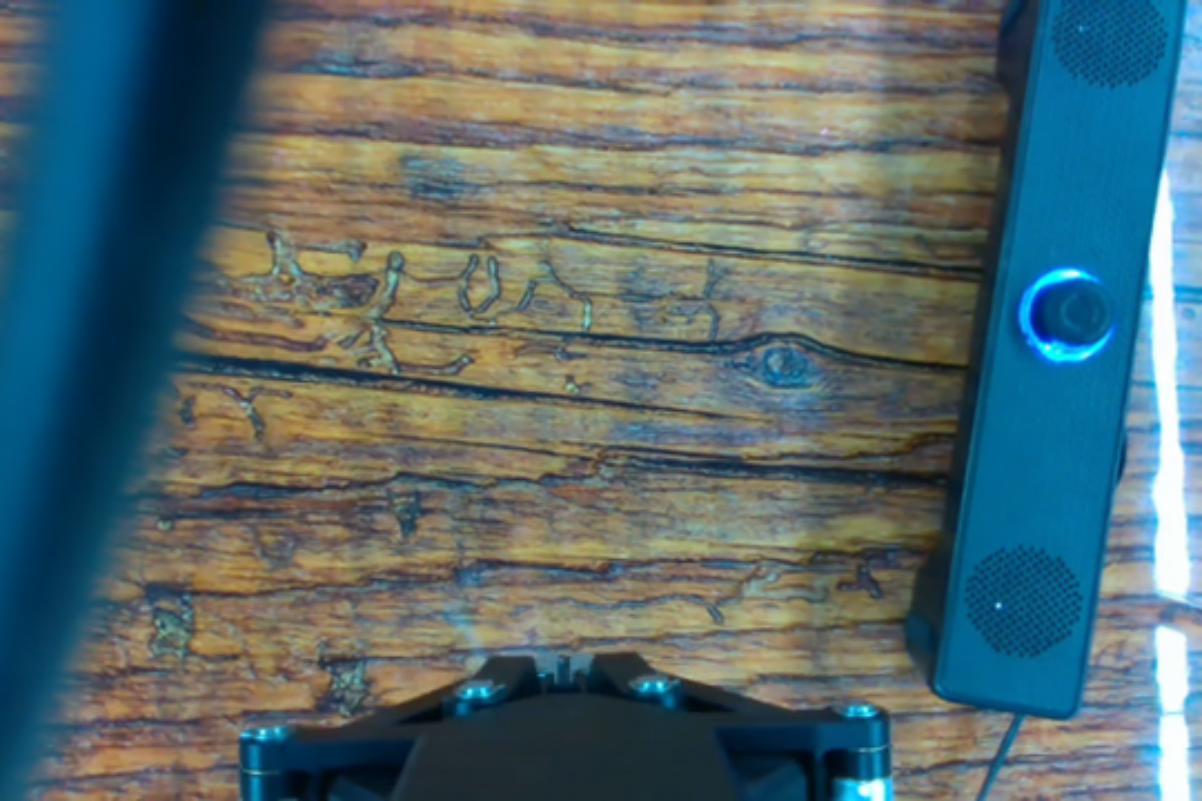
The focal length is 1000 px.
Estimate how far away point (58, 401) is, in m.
0.424
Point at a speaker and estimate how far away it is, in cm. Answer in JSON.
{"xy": [1005, 588], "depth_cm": 39.7}
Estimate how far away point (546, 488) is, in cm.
44.1
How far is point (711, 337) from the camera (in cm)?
44.9
